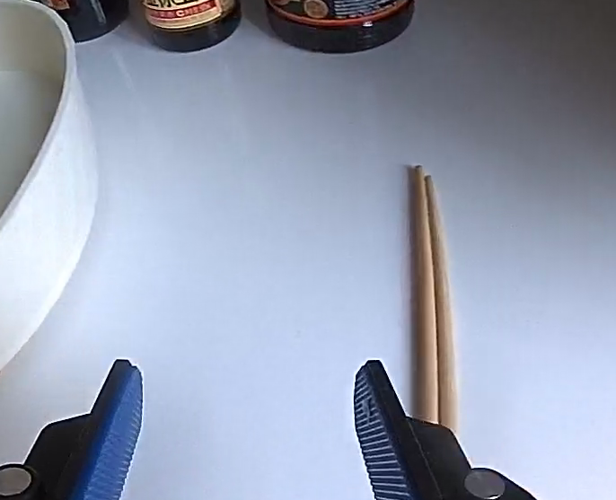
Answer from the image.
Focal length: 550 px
### how far past pixel (270, 311) is pixel (384, 74), depth-wise
7.7 cm.

### how far past pixel (133, 346) is pixel (592, 47), depth-wise
8.6 cm.

### how far past pixel (307, 152) is pixel (126, 70), depth-wise
5.9 cm.

### Judging from the image, how far is pixel (307, 152) from pixel (384, 74)?
7.8 cm.

### What is the distance between the camera and pixel (294, 72)?
33.4 cm.

